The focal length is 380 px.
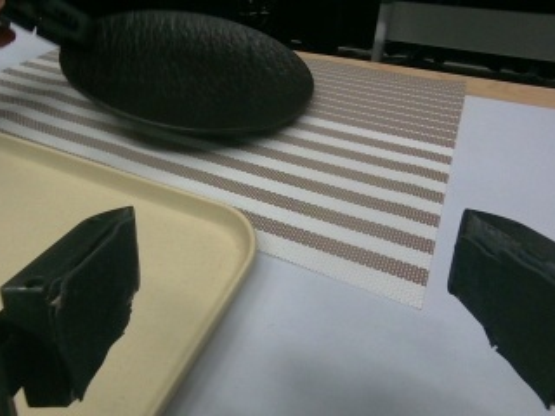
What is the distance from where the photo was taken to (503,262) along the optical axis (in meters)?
0.08

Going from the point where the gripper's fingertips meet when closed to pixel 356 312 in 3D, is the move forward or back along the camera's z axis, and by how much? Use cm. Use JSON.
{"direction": "forward", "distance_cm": 6.5}

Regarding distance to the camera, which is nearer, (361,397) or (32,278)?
(32,278)

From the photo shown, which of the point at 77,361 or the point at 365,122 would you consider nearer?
the point at 77,361

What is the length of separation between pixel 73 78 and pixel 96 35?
6.6 centimetres

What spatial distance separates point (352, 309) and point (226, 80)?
247 millimetres

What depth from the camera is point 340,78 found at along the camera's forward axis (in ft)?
1.23

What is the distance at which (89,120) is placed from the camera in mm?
308

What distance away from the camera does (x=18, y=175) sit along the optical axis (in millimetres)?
245

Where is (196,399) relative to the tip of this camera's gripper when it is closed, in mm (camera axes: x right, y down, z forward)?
(-34, 70, 34)

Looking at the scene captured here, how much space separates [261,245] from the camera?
208 mm

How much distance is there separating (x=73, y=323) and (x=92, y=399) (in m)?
0.11

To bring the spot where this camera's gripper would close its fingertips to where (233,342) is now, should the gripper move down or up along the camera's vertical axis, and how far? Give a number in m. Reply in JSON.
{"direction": "down", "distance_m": 0.053}

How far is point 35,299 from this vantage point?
0.06m

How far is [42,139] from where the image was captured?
0.28 meters

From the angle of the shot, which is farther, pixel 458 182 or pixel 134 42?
pixel 134 42

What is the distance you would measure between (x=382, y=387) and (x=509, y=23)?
1649 millimetres

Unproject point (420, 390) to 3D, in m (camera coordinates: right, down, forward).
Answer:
(0.057, 0.073, 0.152)

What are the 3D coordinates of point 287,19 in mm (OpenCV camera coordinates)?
(44, -917, 1834)

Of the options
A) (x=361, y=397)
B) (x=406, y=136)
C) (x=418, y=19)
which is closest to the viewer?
(x=361, y=397)

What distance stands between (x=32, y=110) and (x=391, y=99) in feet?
1.05

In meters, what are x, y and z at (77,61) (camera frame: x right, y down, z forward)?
(-0.166, -0.121, 0.301)

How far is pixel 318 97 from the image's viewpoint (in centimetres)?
34.1

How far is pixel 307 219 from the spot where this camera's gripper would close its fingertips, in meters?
0.11

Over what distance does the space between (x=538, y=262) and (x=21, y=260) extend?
22.1 cm

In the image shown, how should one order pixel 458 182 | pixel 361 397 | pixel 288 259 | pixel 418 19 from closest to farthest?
1. pixel 361 397
2. pixel 288 259
3. pixel 458 182
4. pixel 418 19

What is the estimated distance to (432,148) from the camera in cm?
28.2
